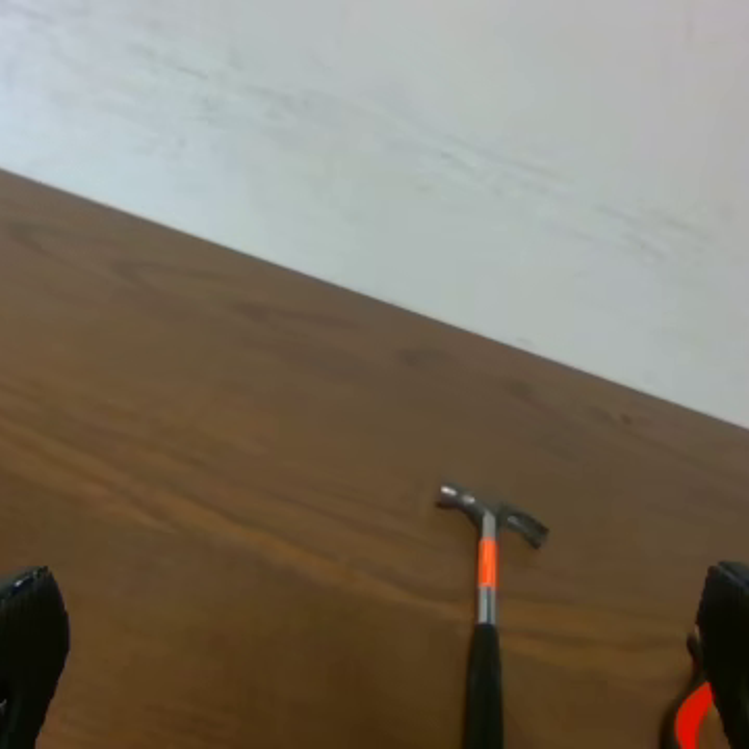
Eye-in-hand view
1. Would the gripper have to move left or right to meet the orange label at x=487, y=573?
right
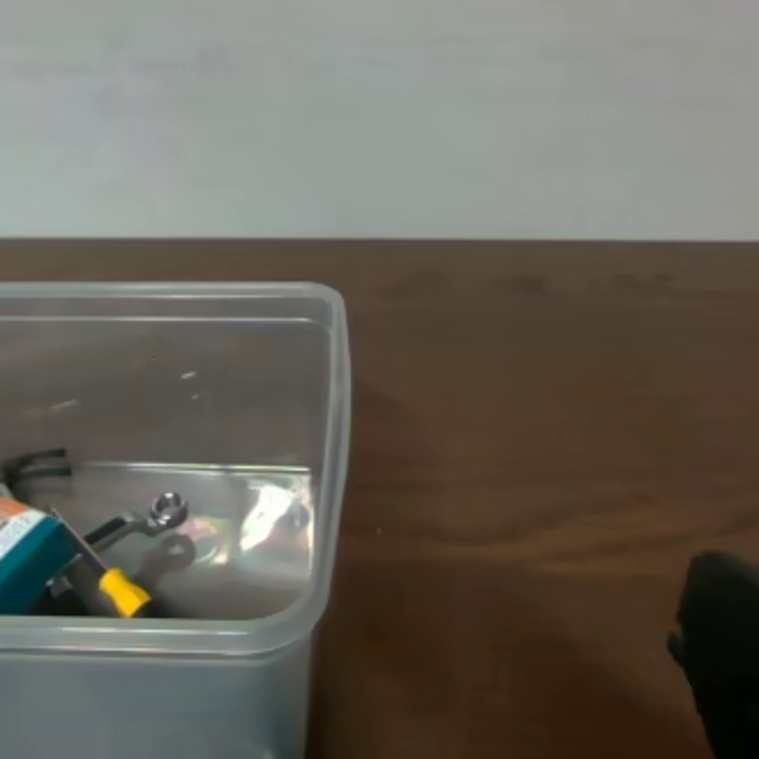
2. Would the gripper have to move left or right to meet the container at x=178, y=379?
left
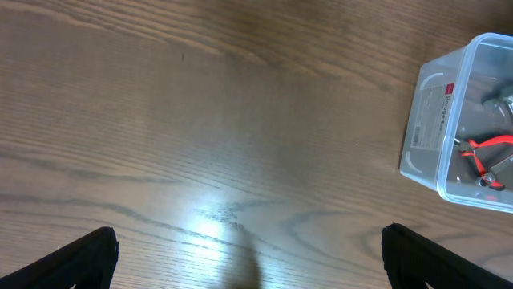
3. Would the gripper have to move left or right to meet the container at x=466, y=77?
right
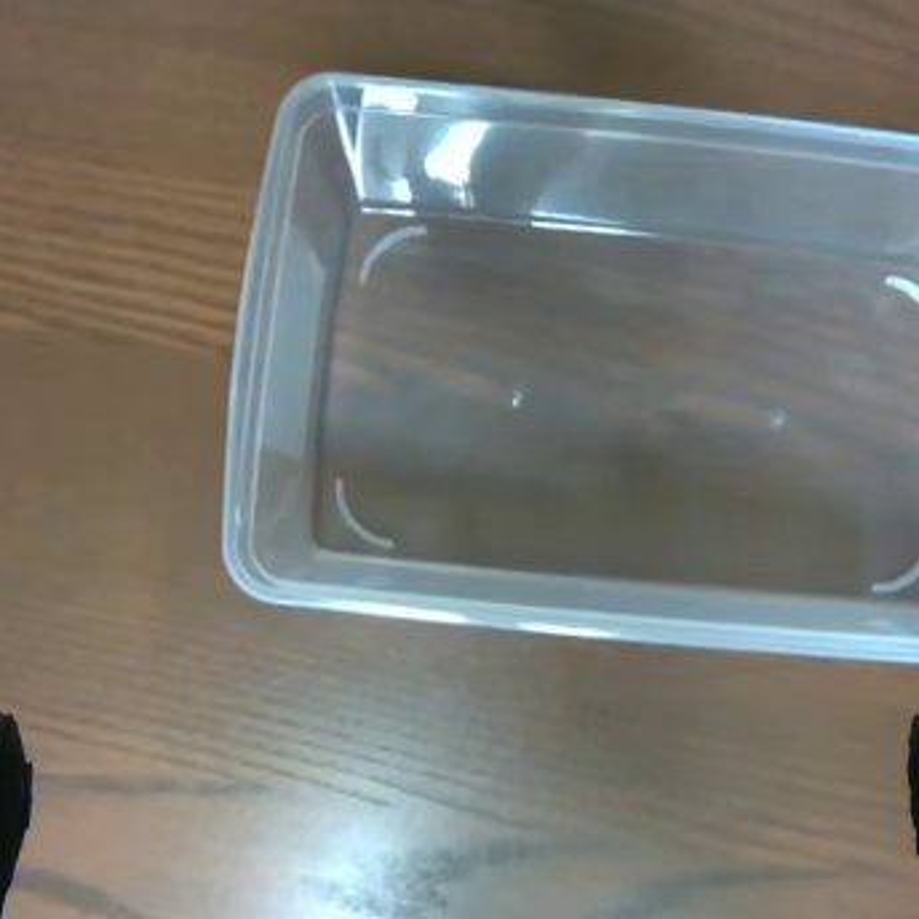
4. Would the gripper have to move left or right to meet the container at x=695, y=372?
right
